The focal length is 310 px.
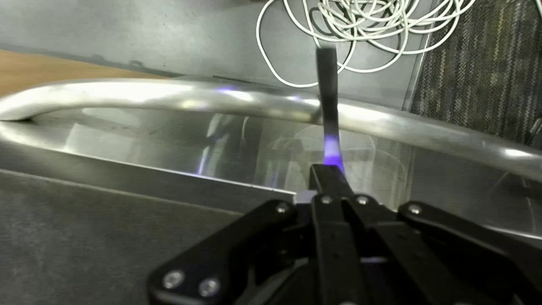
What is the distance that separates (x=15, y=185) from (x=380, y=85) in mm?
950

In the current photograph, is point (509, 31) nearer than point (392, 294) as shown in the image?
No

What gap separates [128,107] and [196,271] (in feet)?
0.62

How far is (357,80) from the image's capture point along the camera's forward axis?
0.96 meters

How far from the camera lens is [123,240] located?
0.17 meters

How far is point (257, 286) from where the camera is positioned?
10.8cm

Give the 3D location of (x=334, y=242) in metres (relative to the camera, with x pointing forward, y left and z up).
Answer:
(0.093, -0.019, -0.027)

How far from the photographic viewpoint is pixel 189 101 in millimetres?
232

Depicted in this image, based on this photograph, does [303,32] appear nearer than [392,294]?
No

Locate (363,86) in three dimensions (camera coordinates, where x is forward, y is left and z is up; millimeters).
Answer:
(962, -282, 207)

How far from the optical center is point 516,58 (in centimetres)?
92.1

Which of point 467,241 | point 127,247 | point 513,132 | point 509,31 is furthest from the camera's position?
point 513,132

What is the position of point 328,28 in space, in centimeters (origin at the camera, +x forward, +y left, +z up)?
(91.1, -16.6, 36.6)

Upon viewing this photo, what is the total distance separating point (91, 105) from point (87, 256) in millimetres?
118

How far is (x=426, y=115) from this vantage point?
38.70 inches

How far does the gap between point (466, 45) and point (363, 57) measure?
0.980 ft

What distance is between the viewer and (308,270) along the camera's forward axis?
9.0 centimetres

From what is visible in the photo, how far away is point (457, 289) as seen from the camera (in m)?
0.07

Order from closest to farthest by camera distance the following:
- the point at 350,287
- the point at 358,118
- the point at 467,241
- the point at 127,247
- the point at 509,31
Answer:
the point at 350,287, the point at 467,241, the point at 127,247, the point at 358,118, the point at 509,31

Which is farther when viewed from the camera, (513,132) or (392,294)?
(513,132)

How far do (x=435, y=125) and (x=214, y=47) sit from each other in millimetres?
832

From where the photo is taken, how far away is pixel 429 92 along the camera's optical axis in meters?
0.96

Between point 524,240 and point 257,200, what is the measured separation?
0.17 m
